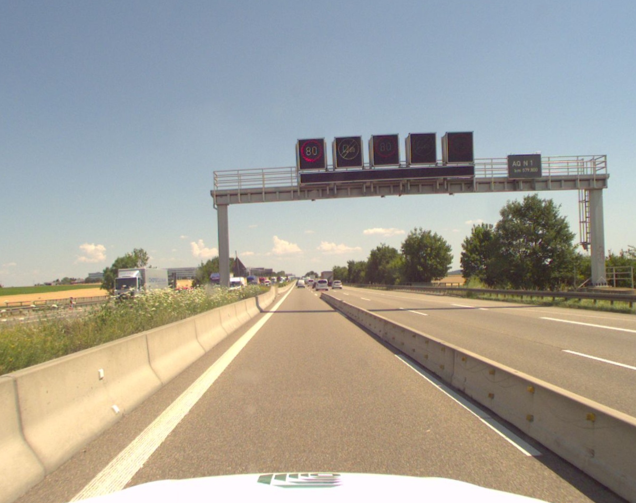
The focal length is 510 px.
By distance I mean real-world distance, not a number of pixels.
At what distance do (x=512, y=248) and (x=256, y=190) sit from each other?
44.6m

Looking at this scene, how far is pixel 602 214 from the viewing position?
2770 cm

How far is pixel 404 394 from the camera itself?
269 inches

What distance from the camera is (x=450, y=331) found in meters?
15.4

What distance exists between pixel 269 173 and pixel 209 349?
16.7 m

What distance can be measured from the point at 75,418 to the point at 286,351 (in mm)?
6760

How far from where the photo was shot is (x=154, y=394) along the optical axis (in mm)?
6882

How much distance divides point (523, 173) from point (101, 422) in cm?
2630

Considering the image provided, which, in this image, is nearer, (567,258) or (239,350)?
(239,350)

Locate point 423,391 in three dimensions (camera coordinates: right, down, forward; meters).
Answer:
(1.45, 1.92, 7.05)

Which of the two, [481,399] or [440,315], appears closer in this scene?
[481,399]

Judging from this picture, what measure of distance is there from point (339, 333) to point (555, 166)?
59.0 feet

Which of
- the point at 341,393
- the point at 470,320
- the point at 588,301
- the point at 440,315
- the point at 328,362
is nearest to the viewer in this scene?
the point at 341,393

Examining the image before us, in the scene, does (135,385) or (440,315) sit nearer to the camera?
(135,385)

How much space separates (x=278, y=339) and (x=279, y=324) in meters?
4.74

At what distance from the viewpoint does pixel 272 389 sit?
7.14m

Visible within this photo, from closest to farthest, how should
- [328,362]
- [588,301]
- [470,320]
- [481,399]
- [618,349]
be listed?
[481,399] → [328,362] → [618,349] → [470,320] → [588,301]

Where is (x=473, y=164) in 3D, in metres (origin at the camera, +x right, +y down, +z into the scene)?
(7.91, -4.34, 26.81)

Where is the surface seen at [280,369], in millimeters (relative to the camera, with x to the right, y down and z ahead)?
(-682, 2060, 8923)

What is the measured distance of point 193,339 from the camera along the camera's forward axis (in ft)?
34.4

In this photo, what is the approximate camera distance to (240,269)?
38421mm

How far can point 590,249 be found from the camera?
2837cm

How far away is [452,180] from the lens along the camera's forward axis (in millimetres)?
27197
